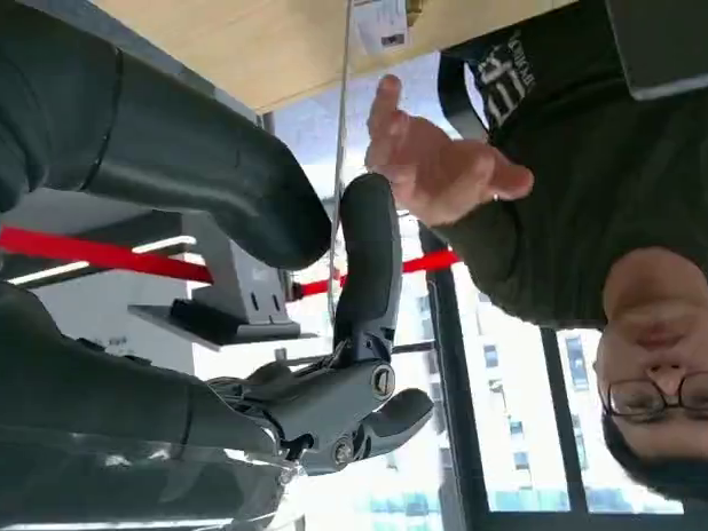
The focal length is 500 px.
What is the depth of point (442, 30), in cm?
53.5
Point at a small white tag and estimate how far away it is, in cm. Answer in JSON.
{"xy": [379, 28], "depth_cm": 51.6}
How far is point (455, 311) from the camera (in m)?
3.101
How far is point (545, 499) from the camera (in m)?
2.696
